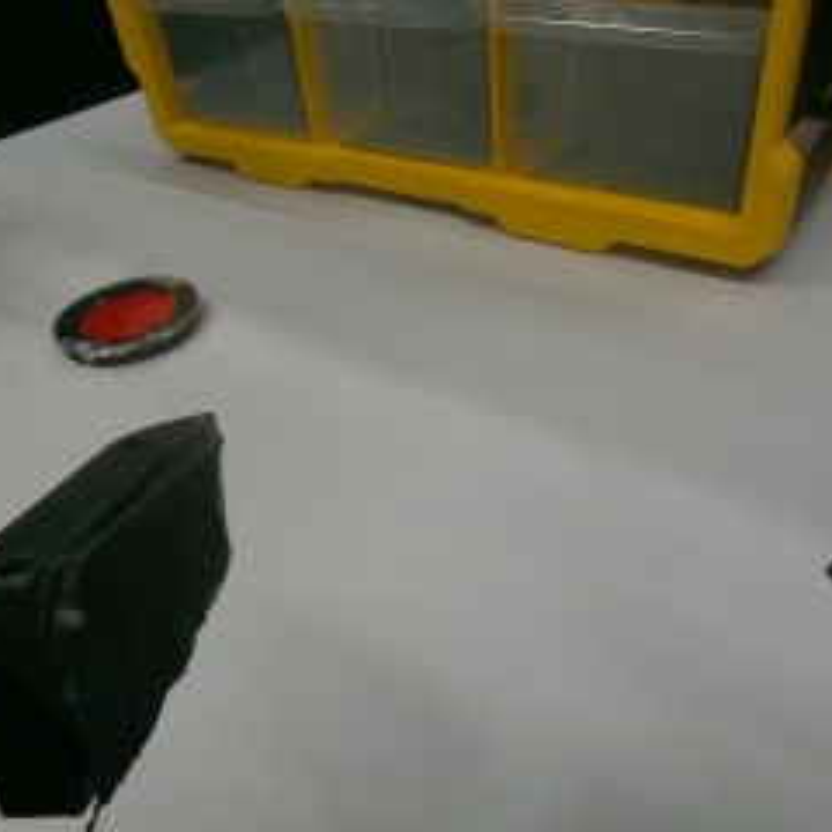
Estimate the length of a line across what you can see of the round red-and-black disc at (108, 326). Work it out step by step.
Physical span ≈ 5.9 cm
Opposite edges: (59, 339), (200, 303)
Span in the image = √((200 - 59)² + (339 - 303)²) = 146 px
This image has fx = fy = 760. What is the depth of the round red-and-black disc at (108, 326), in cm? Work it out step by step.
Distance from the camera = focal length × physical span / span in the image = 760 × 5.9 / 146 = 30.7 cm
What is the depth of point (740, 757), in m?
0.165
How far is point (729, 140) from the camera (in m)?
0.300
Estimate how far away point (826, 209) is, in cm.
36.9
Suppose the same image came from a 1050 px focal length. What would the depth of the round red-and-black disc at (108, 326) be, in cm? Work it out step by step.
Distance from the camera = focal length × physical span / span in the image = 1050 × 5.9 / 146 = 42.4 cm
